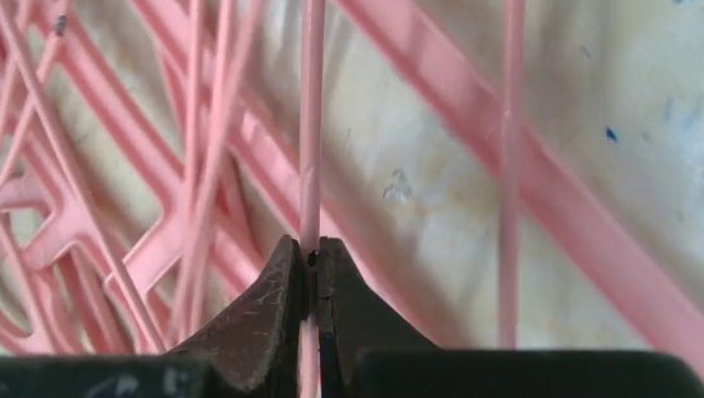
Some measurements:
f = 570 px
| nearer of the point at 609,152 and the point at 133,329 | point at 609,152 |
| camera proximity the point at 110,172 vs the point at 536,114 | point at 536,114 |
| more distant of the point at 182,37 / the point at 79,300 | point at 79,300 |
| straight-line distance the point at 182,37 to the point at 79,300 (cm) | 14 |
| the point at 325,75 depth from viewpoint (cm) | 17 |
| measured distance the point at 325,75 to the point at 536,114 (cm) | 6 |
